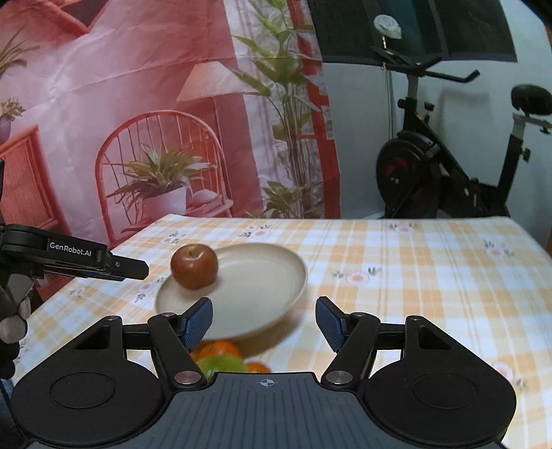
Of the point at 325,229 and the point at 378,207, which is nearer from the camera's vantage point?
the point at 325,229

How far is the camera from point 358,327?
84 millimetres

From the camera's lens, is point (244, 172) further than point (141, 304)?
Yes

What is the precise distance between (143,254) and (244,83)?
62.8cm

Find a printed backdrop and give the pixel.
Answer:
[155,103]

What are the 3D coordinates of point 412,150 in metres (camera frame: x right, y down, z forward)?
(0.729, -0.450, 1.058)

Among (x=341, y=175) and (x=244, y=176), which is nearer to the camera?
(x=244, y=176)

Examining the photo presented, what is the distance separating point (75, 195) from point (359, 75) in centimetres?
154.8

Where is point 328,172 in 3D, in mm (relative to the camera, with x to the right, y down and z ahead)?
(269, -287, 1023)

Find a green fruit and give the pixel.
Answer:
(222,364)

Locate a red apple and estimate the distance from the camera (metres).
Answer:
(194, 265), 0.325 metres

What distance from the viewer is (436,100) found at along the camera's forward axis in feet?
3.391

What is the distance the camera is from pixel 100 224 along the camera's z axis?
655 mm

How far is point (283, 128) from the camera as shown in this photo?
34.17 inches

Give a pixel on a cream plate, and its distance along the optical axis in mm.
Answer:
(262, 276), 349 mm

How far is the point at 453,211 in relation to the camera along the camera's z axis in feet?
3.220

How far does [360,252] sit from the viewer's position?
36.7cm

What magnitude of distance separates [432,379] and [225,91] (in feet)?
2.825

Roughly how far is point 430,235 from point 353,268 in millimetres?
167

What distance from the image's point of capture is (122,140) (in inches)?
24.20

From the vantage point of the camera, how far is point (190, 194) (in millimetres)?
778
